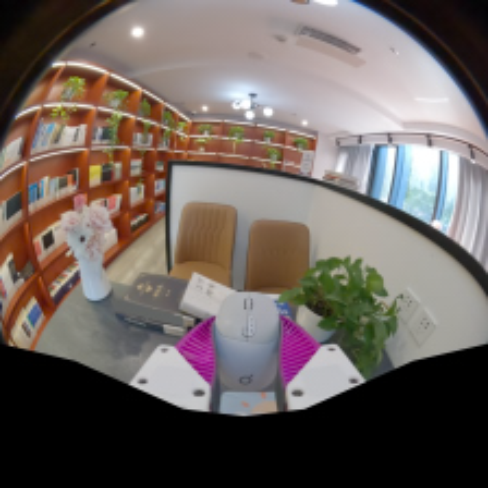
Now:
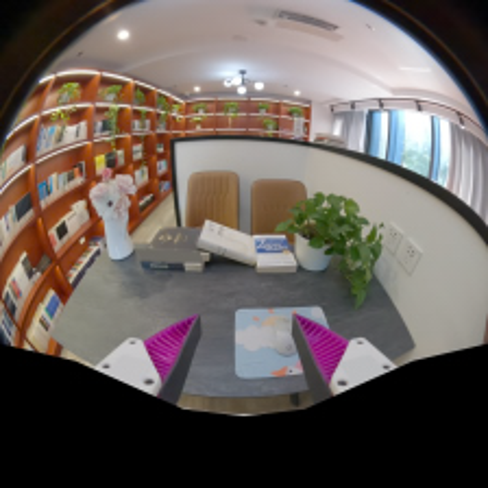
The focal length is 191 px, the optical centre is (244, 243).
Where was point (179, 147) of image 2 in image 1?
[177, 171]
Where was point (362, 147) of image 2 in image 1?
[365, 183]
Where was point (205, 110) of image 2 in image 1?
[211, 131]
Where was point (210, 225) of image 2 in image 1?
[198, 280]
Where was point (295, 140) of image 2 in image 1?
[301, 176]
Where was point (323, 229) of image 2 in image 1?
[338, 308]
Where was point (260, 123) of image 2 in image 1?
[264, 151]
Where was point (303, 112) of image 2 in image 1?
[309, 143]
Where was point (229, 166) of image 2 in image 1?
[228, 199]
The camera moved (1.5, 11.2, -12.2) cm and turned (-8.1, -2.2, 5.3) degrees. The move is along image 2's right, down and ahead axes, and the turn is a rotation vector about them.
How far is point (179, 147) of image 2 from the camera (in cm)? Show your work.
Same point in image 1: (177, 171)
Lens distortion: too large to triangulate
Depth by eye ≈ 137.3 cm
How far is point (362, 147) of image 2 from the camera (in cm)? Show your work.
Same point in image 1: (365, 183)
Lens distortion: too large to triangulate
Depth by eye ≈ 280.0 cm
